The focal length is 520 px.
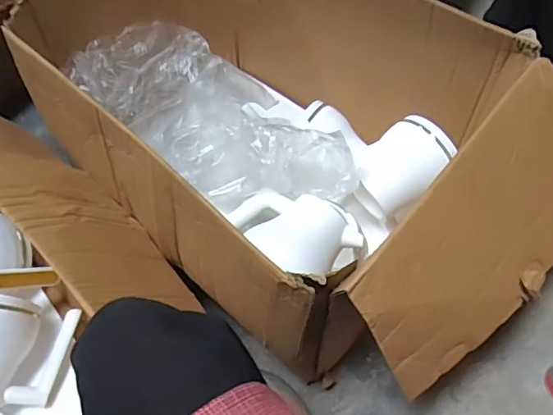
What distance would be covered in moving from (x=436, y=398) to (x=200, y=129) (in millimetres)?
535

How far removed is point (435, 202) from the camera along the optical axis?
1.772 feet

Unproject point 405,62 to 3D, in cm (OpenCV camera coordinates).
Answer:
(21.3, -23.8, 85.0)

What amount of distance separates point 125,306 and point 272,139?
38.9 centimetres

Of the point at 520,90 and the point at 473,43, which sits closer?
the point at 520,90

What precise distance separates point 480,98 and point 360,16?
24.1cm

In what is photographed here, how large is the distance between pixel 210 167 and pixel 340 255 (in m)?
0.219

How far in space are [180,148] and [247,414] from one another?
19.85 inches

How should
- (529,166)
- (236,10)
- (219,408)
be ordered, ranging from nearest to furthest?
(219,408), (529,166), (236,10)

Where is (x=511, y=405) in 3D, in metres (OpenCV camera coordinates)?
(0.337, 0.284, 0.740)

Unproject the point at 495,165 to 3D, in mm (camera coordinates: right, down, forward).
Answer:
(249, -48, 589)

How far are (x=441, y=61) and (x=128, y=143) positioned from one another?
49.3cm

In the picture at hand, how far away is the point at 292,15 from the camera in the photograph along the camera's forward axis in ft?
3.169

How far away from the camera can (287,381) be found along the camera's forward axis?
0.783 m

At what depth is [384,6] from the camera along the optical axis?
31.91 inches

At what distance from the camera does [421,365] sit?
1.891 ft

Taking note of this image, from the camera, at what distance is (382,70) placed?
89.5cm

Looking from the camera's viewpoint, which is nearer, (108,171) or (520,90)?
(520,90)

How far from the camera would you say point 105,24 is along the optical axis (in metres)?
0.863

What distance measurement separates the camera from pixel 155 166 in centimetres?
57.3

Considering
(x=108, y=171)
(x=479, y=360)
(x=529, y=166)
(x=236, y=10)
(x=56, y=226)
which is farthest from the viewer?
(x=236, y=10)

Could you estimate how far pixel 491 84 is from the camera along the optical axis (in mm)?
755
